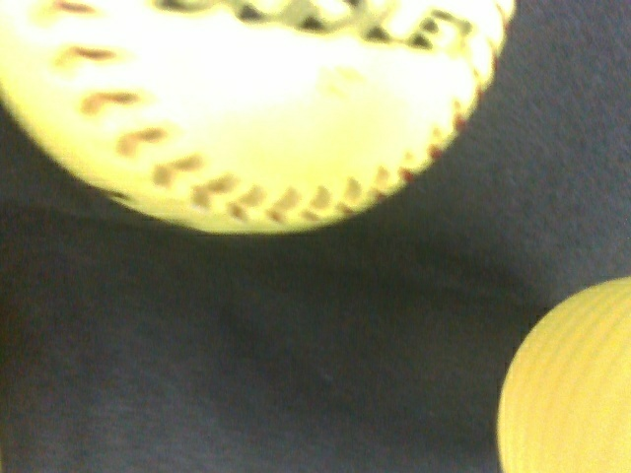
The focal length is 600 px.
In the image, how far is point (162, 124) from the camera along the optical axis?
0.269 feet

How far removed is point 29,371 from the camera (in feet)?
0.54

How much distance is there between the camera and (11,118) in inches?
6.44

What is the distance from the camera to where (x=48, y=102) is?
0.09 metres

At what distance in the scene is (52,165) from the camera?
16.4 centimetres

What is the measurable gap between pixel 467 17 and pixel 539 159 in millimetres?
82

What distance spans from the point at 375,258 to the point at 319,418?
4.6 cm

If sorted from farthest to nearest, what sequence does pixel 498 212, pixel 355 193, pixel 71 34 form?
pixel 498 212
pixel 355 193
pixel 71 34

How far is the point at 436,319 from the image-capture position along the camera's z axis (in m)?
0.16

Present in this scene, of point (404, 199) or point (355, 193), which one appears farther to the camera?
point (404, 199)

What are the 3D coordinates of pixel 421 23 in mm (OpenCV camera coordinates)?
(15, -30, 84)

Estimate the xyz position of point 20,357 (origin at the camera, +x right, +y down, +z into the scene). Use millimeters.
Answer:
(-81, 33, 165)

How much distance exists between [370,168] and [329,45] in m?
0.02

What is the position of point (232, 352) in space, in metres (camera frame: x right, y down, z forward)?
(-0.023, 0.032, 0.165)

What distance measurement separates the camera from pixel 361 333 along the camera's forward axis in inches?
6.46

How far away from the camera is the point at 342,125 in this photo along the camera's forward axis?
0.09 m

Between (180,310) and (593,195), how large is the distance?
116 mm

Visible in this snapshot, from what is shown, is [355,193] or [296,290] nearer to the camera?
[355,193]

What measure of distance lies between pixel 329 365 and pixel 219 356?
30 millimetres

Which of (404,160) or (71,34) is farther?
(404,160)

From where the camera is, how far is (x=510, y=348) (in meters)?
0.16

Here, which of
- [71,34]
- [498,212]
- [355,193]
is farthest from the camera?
[498,212]
